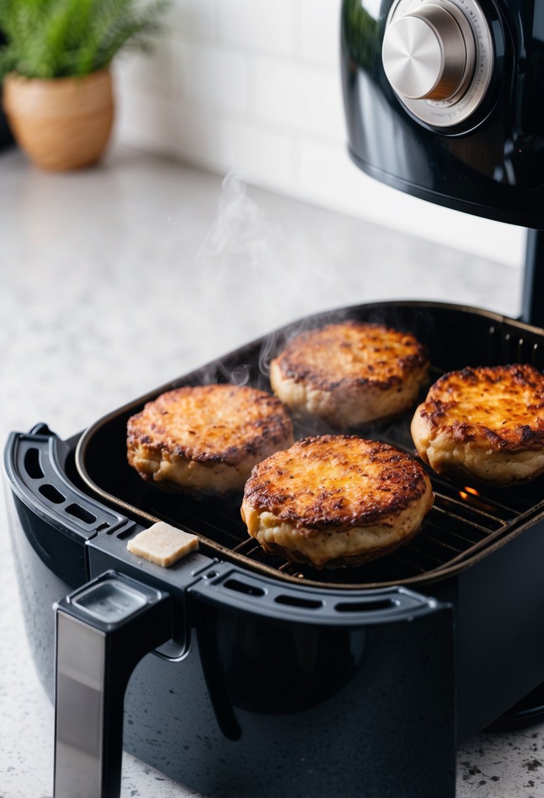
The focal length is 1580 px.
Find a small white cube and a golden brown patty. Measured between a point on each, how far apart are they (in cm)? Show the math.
Small white cube: pixel (163, 544), depth ≈ 67.7 cm
Golden brown patty: pixel (336, 501), depth ≈ 70.8 cm
Difference across the image ≈ 7.7 cm
Depth difference = 70.8 - 67.7 = 3.1 cm
Total distance = sqrt(difference across the image^2 + depth difference^2) = sqrt(7.7^2 + 3.1^2) = 8.3 cm
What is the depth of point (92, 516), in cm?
71.0
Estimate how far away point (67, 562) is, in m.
0.707
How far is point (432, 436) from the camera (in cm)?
76.2
